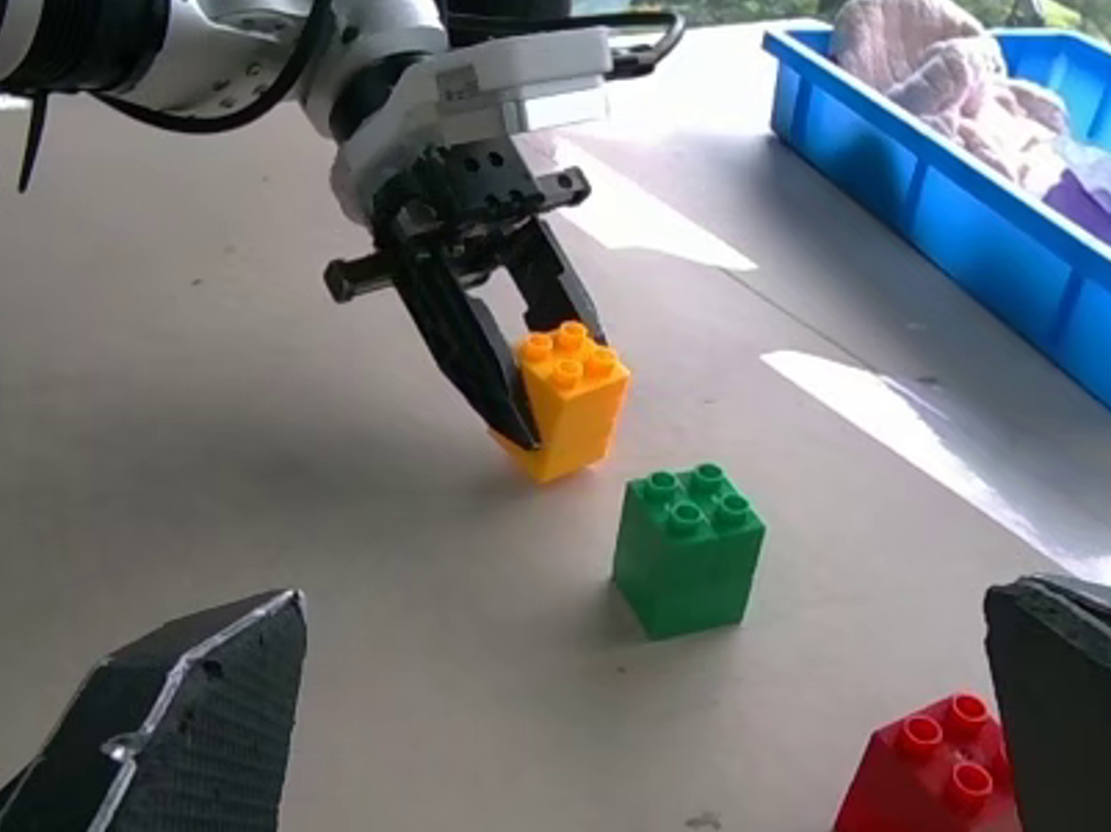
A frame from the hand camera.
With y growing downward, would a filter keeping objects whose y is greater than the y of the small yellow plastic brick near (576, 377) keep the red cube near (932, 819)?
yes
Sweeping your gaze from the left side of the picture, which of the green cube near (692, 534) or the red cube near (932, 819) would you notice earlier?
the green cube
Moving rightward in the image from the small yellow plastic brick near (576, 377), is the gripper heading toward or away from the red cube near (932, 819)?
toward
